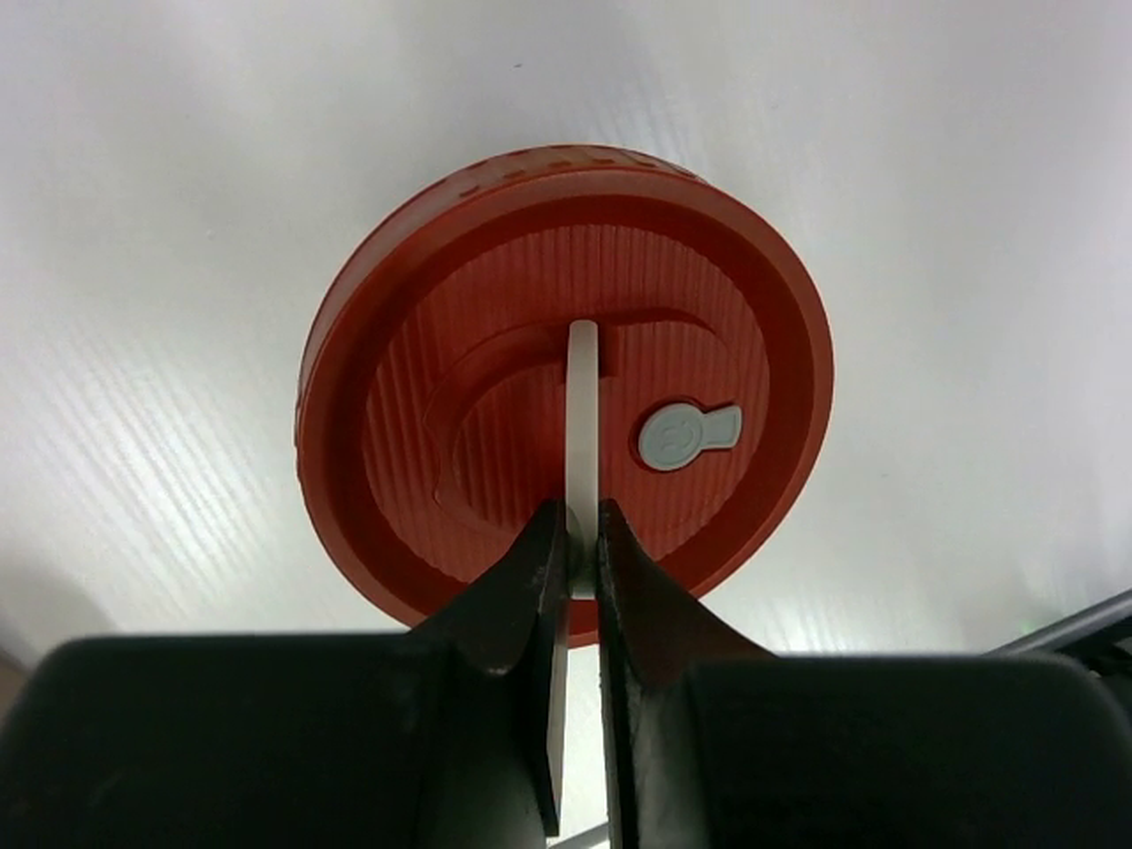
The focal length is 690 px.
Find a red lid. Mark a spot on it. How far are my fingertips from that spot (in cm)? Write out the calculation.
Where the fingertips would meet: at (579, 514), depth: about 14.9 cm
Red lid: at (434, 361), depth: about 13.0 cm
Forward = object depth - fingertip depth = 13.0 - 14.9 = -1.9 cm
Right of the fingertips: about -2.7 cm
Down from the fingertips: about -3.1 cm
Distance = sqrt(forward^2 + right^2 + down^2) = sqrt((-1.9)^2 + (-2.7)^2 + (-3.1)^2) = 4.5 cm
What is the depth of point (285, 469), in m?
0.254
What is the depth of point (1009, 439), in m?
0.301
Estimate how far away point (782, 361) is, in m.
0.149
